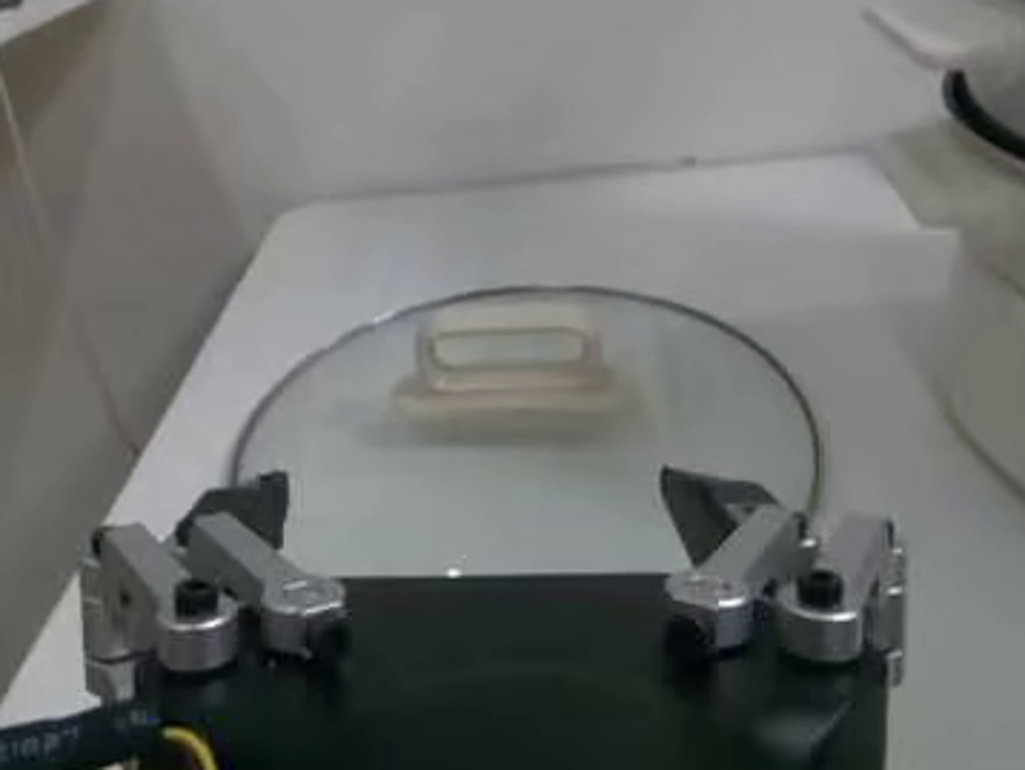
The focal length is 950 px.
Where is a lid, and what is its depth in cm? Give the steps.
Pixel: (473, 433)
Edge pixels: (244, 432), (817, 432)
Apparent size = 817 − 244 = 573 px
Real size ≈ 28.4 cm
Distance from the camera = focal length × real size / apparent size = 950 × 28.4 / 573 = 47.1 cm
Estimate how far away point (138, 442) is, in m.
0.942
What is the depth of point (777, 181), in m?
0.694
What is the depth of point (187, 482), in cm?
47.1
